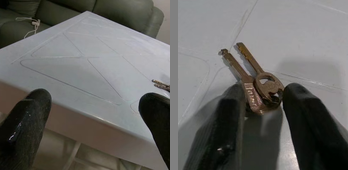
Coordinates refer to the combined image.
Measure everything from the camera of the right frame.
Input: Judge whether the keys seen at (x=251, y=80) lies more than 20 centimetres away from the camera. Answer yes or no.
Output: no
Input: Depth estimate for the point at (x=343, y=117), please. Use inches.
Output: 4.9 inches
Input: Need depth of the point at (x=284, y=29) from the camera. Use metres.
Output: 0.157 metres
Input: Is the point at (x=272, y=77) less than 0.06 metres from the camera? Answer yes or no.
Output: no
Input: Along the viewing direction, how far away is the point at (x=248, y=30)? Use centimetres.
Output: 14.4 centimetres
